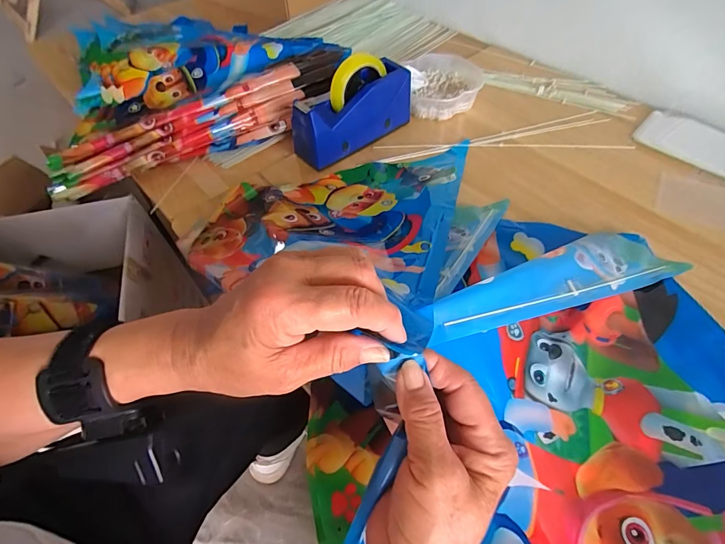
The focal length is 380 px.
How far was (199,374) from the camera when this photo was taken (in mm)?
203

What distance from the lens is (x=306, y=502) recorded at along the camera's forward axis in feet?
2.549

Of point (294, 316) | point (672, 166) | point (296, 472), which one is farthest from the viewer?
point (296, 472)

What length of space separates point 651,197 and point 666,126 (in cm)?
19.4

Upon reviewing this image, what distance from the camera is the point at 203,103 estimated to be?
633 mm

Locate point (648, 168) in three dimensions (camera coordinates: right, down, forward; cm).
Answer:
(44.5, -16.1, 59.7)

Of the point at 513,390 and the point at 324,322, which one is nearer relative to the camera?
the point at 324,322

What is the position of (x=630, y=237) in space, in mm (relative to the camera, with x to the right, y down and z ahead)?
(352, -45, 504)

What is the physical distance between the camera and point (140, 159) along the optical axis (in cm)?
59.2

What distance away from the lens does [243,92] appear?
64.5cm

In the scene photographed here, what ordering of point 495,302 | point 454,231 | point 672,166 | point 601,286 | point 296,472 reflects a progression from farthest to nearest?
point 296,472 > point 672,166 > point 454,231 > point 601,286 > point 495,302

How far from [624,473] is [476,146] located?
486mm

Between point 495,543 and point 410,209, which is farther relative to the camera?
point 410,209

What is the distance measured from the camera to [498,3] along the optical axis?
1.090 metres

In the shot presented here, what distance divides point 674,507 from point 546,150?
50.1 cm

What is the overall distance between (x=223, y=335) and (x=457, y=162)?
1.656 feet

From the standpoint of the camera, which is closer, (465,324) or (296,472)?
(465,324)

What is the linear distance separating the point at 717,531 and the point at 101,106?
3.425 feet

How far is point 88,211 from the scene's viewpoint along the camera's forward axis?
0.728m

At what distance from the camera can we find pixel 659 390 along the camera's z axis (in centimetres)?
39.8

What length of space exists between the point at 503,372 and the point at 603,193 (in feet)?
1.216

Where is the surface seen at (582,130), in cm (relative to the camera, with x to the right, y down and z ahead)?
(37.8, -24.4, 66.0)

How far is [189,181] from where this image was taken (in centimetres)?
62.2
